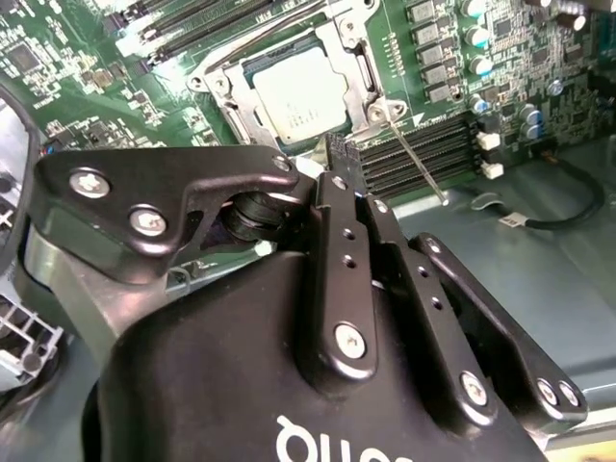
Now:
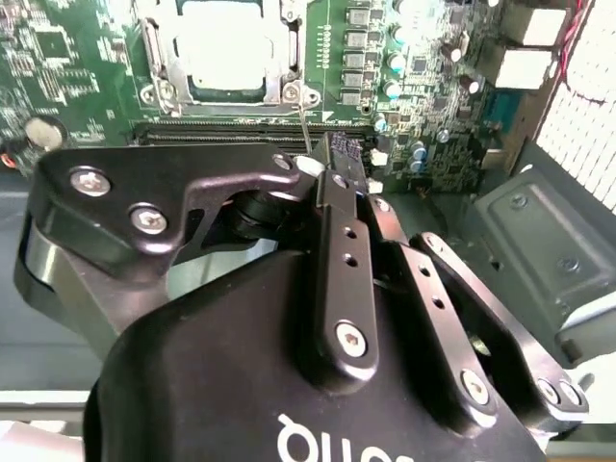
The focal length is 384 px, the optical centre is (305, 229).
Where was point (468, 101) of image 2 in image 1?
[574, 39]
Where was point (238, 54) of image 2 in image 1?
[315, 99]
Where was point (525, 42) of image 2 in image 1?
out of view
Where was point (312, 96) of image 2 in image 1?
[397, 107]
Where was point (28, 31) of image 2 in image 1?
hidden
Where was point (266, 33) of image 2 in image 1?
[334, 68]
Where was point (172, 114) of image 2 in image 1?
hidden
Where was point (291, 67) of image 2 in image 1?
[368, 89]
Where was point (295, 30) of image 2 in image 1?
[362, 53]
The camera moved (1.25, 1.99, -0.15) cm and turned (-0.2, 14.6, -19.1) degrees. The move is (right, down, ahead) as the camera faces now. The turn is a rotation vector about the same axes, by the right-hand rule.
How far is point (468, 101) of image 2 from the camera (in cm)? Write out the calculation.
In image 1: (574, 39)
Lens distortion: small
Without the rotation = (574, 39) rotated by (0.2, -14.6, 19.1) degrees = (488, 134)
Shift in y = 134 - 101 = 33 px
Pixels from centre = 134 - 229 = -95 px
Depth = (focal length × move down - pixels from centre × move ahead) / shift = (384 × 1.99 - (-95) × (-0.15)) / 33 = (764.16 - 14.25) / 33 = 749.91 / 33 = 22.7 cm
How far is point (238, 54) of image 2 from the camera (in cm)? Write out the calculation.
In image 1: (315, 99)
Lens distortion: small
Without the rotation = (315, 99) rotated by (0.2, -14.6, 19.1) degrees = (261, 90)
Shift in y = 90 - 54 = 36 px
Pixels from centre = 90 - 229 = -139 px
Depth = (focal length × move down - pixels from centre × move ahead) / shift = (384 × 1.99 - (-139) × (-0.15)) / 36 = (764.16 - 20.85) / 36 = 743.31 / 36 = 20.6 cm
